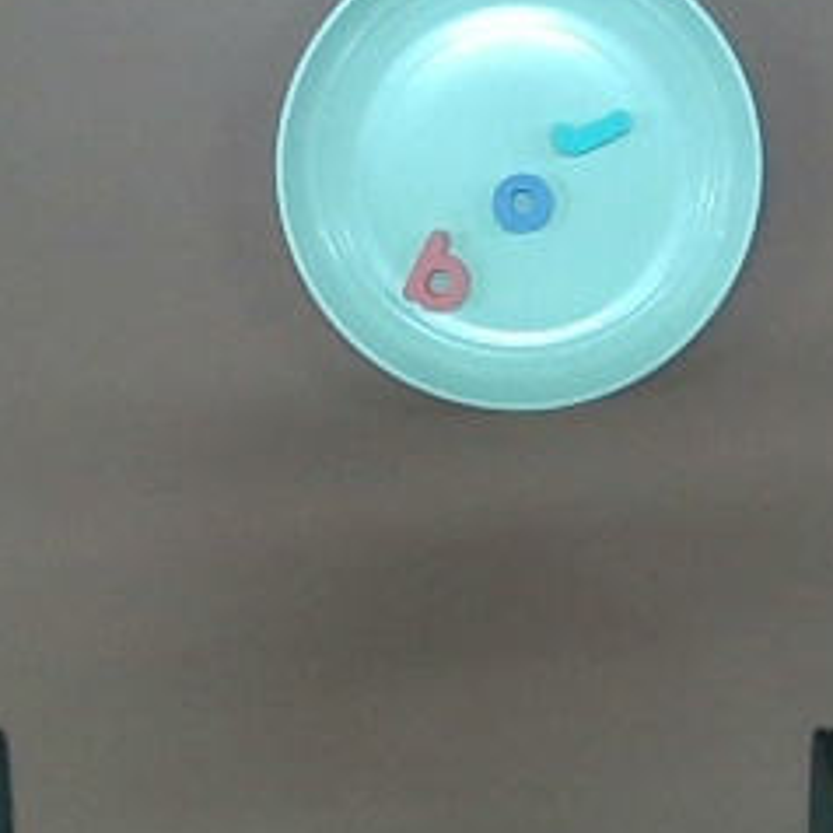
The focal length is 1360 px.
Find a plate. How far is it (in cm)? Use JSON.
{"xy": [516, 124], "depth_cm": 57.0}
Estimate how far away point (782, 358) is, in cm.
58.7
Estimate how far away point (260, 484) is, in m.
0.60
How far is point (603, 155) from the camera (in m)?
0.57
